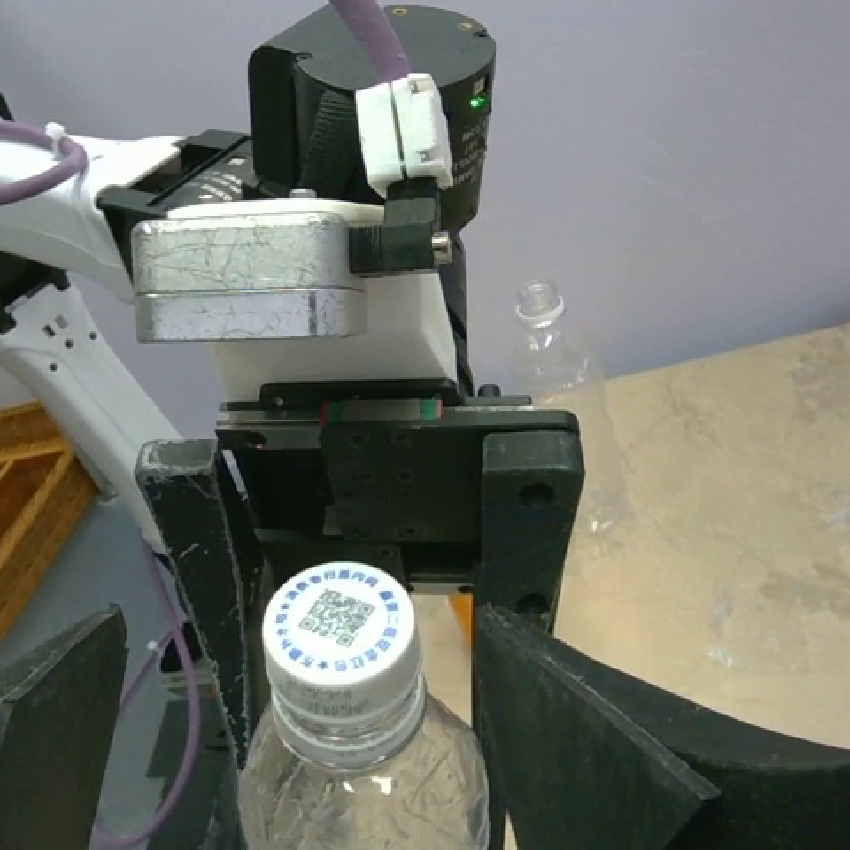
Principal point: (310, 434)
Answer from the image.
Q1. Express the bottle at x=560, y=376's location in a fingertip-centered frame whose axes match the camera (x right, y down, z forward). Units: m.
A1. (0.175, -0.076, 0.385)

